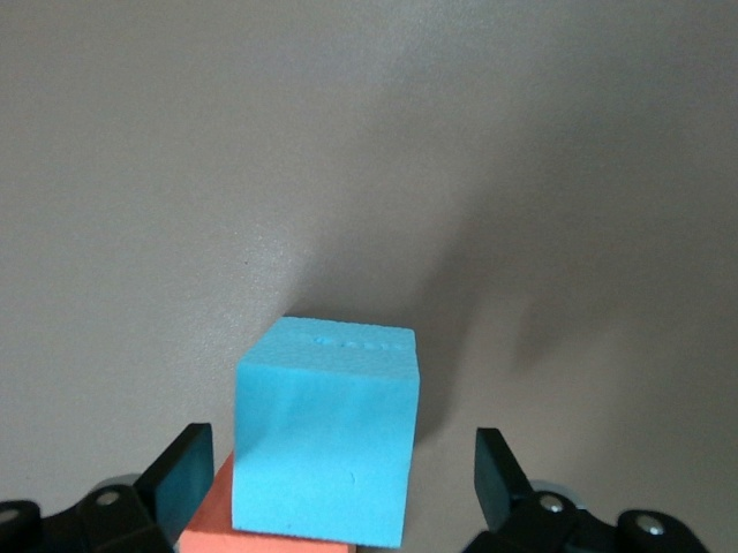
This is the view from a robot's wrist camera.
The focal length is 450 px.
Question: Consider the orange block at x=213, y=524. Is the blue block at x=325, y=442 to its right or its left in the image?
Answer: right

Question: To narrow the gap to the orange block at x=213, y=524, which vertical direction should the gripper move in the picture?
Answer: down

